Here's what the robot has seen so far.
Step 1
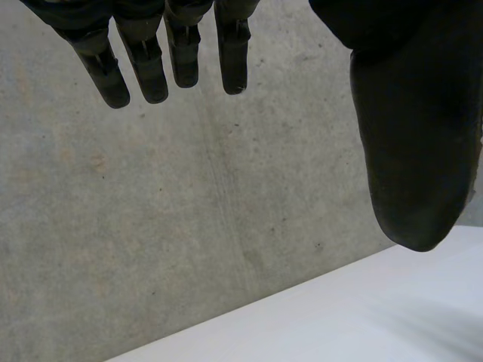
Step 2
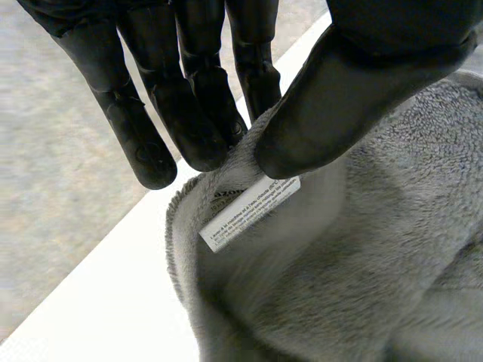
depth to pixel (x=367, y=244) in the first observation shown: 81.8 centimetres
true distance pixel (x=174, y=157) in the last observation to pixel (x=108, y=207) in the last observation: 18.2 centimetres
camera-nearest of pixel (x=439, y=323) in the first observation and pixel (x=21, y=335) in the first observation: Pixel (x=439, y=323) in the first observation
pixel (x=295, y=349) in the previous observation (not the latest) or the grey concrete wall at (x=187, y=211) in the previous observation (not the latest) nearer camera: Pixel (x=295, y=349) in the previous observation (not the latest)
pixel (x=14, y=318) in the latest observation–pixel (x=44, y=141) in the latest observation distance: 35.6 centimetres
